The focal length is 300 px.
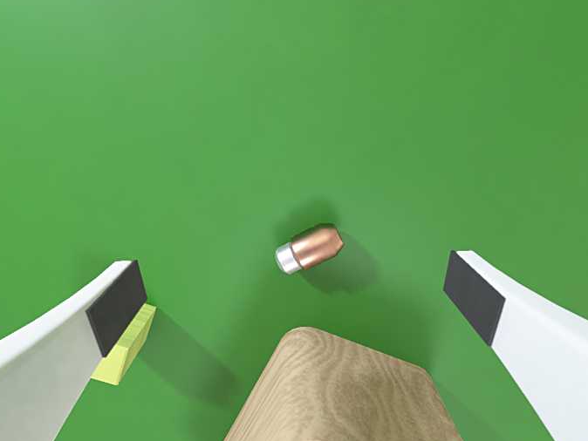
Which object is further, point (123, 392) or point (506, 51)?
point (123, 392)

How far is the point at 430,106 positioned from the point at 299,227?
0.335 ft

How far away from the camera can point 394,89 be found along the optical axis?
0.165 metres

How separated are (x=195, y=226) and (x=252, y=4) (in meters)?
0.125

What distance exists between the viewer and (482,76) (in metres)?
0.163

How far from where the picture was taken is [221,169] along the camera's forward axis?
0.180 metres

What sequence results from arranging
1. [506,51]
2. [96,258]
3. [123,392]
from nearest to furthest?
[506,51] → [96,258] → [123,392]

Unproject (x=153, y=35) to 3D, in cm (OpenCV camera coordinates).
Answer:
(-7.1, -9.4, 15.5)

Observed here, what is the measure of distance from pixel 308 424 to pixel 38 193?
20.6 centimetres

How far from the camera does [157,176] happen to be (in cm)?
18.1

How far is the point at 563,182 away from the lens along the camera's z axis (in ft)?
0.604

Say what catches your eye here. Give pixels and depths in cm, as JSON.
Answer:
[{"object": "plug", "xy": [310, 248], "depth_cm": 17.5}]

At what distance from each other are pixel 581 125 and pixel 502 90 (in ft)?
0.174

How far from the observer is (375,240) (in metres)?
0.197

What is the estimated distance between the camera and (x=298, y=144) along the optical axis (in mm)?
175

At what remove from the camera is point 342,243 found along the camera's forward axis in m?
0.178

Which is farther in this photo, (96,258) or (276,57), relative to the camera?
(96,258)

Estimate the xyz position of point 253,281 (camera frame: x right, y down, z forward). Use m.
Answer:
(-0.028, 0.043, 0.207)
